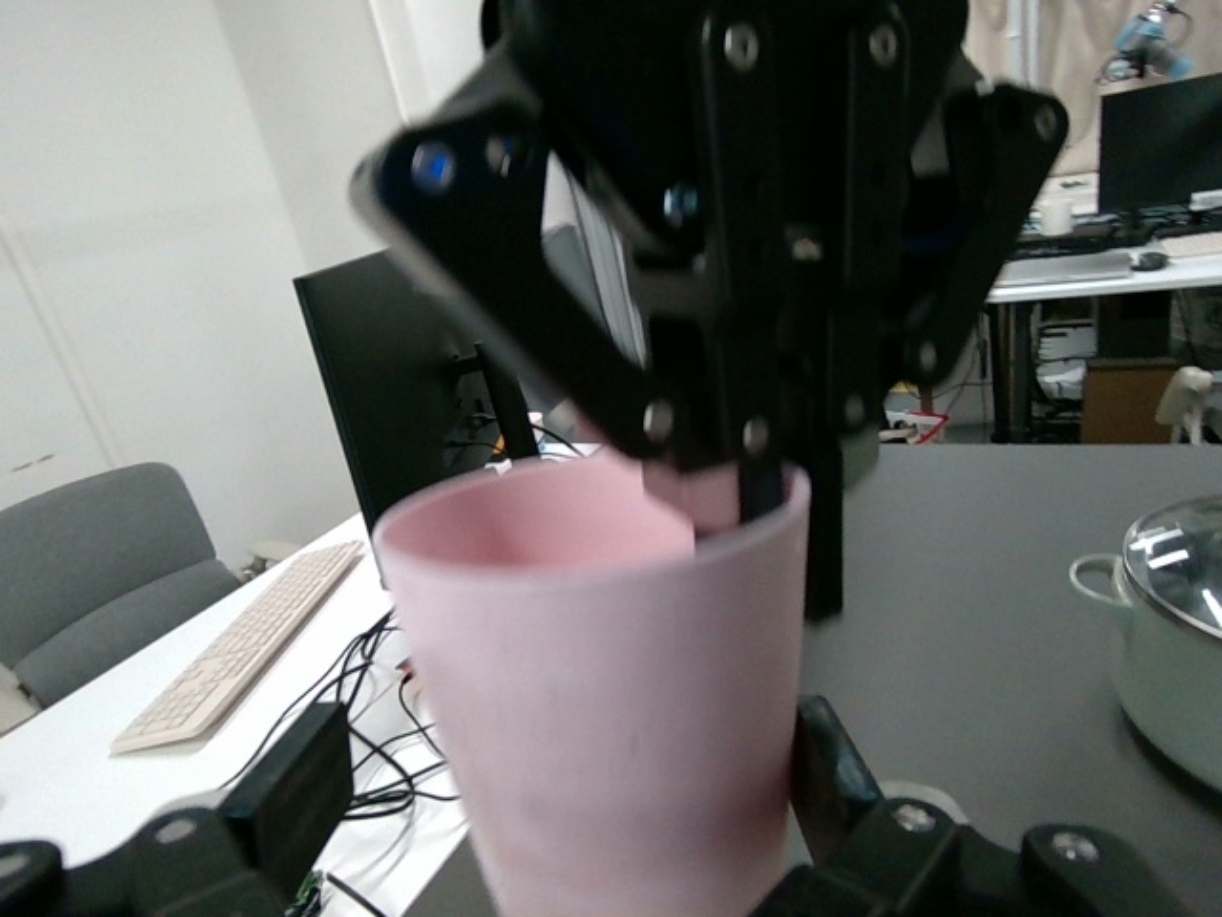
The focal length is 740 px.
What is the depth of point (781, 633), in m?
0.12
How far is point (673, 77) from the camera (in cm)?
11.1
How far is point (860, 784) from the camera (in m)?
0.12
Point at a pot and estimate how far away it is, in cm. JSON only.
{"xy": [1165, 581], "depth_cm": 52.2}
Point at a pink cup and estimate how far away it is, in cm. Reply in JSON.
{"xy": [608, 660], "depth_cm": 10.7}
